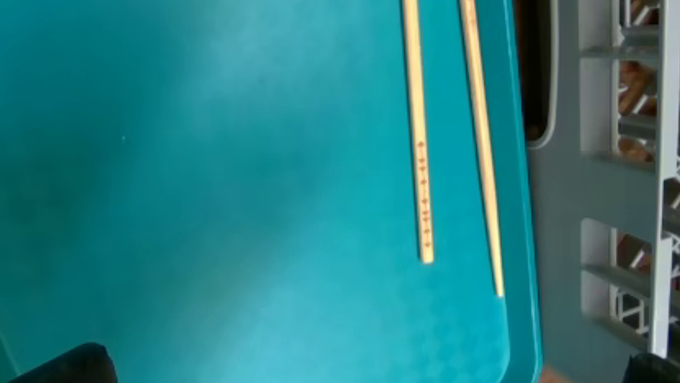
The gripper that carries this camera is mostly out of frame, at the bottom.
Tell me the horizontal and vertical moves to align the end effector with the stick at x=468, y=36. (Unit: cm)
right: 5 centimeters; up: 2 centimeters
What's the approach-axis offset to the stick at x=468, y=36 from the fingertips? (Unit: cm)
22 centimeters
